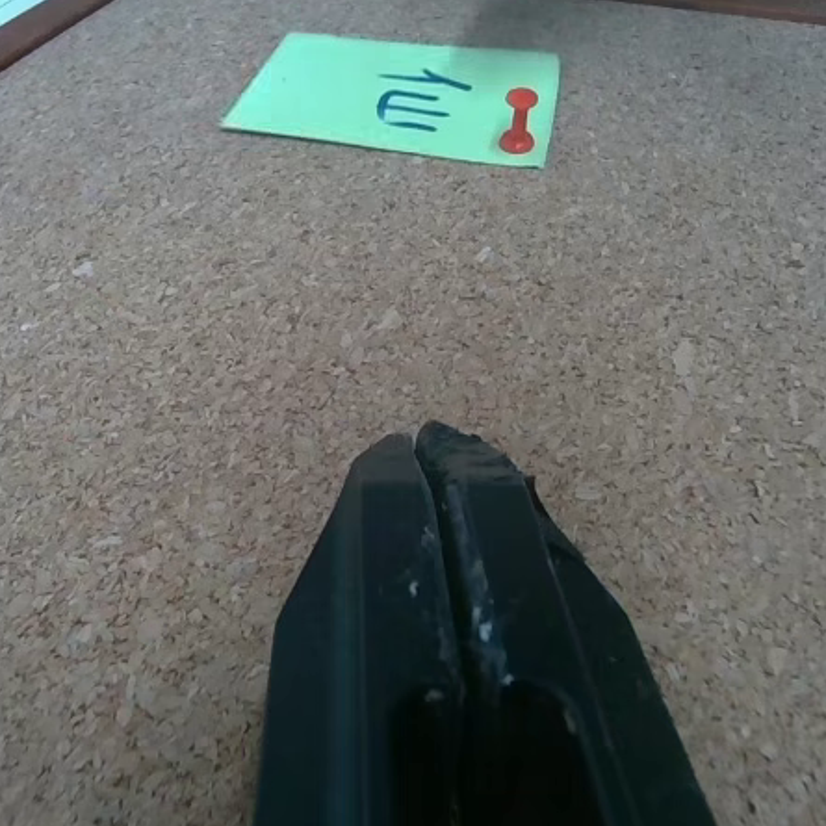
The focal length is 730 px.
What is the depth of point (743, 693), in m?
0.085
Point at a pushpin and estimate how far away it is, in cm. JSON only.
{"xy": [518, 121], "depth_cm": 15.8}
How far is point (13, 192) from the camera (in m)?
0.160
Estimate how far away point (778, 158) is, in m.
0.155
